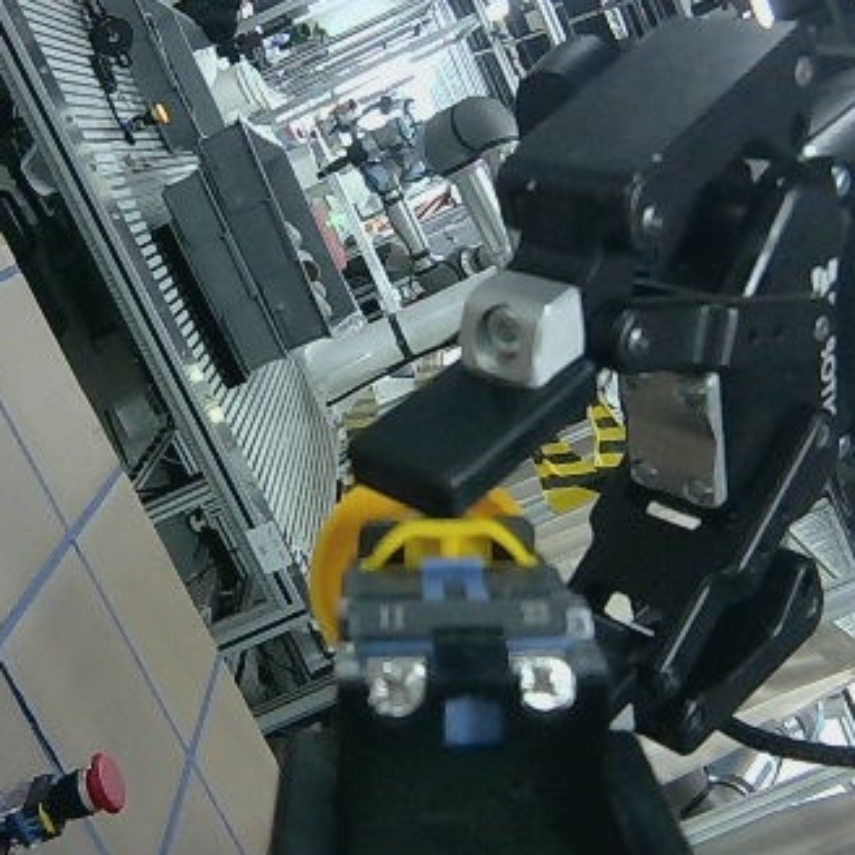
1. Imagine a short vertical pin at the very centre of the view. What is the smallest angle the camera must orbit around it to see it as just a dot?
87 degrees
